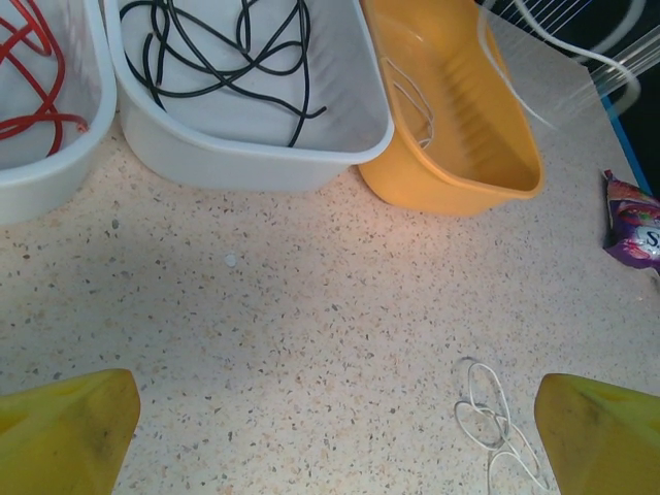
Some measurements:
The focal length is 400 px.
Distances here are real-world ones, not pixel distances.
| distance between pixel column 628, row 475 and pixel column 307, row 203 | 9.2 inches |
| depth to pixel column 598, row 166 | 22.3 inches |
| closer: pixel column 6, row 132 or pixel column 307, row 203 | pixel column 6, row 132 |
